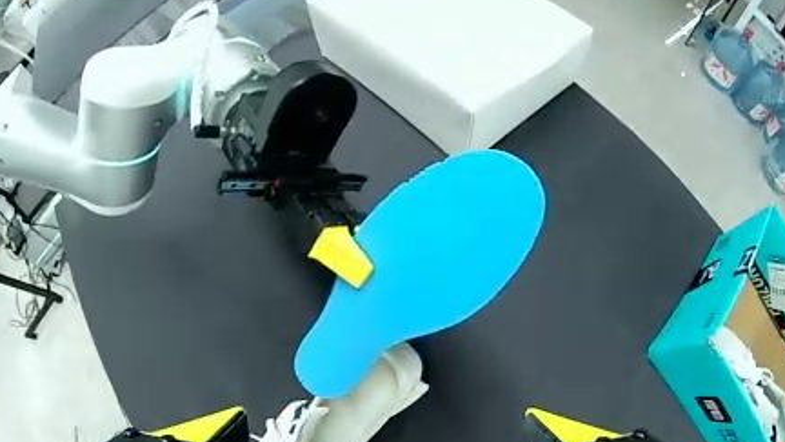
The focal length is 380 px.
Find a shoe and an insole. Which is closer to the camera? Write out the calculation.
Shoe: pixel (313, 439), depth ≈ 38.7 cm
Insole: pixel (446, 239), depth ≈ 21.4 cm
Comparison: 21.4 < 38.7
Closer: insole
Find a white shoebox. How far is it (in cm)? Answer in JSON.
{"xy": [458, 46], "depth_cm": 45.2}
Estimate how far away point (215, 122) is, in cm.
28.4
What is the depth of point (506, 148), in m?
0.560
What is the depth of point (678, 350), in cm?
38.2
